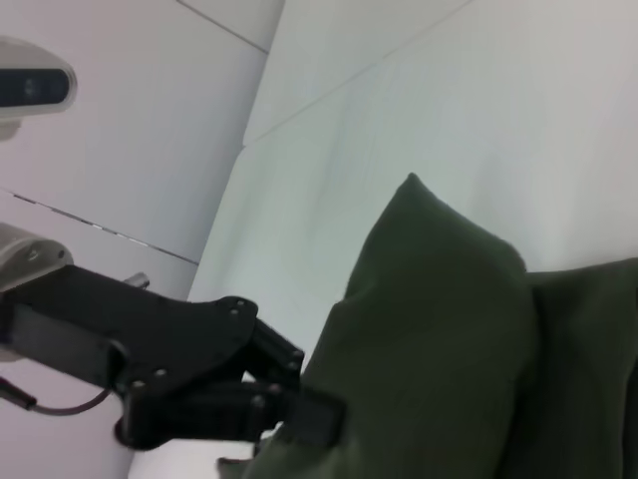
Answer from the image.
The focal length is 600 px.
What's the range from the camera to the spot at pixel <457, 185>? I'd estimate 46.9 centimetres.
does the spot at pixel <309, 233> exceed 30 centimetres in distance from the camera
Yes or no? Yes
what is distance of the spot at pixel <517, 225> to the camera About 39.7 centimetres from the camera.
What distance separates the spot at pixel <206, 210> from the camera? 109.0 centimetres, roughly.
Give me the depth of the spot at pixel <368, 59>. 71.2 centimetres, roughly.
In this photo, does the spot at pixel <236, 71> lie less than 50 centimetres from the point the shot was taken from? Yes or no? No
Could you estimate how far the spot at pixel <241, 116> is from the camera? 112.6 centimetres from the camera.
